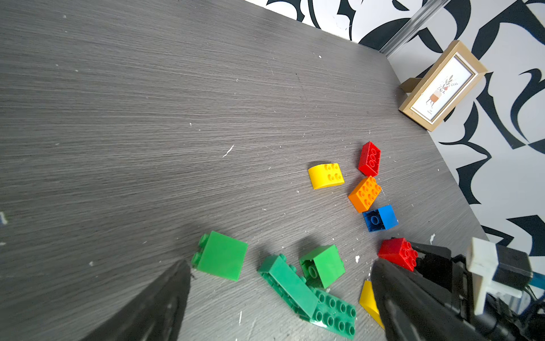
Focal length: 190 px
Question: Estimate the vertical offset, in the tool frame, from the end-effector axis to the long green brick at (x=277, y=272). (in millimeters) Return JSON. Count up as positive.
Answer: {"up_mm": -91}

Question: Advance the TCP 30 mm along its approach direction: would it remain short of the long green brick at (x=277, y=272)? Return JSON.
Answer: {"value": true}

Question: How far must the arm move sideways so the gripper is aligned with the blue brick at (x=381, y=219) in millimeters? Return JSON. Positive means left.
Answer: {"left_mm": -166}

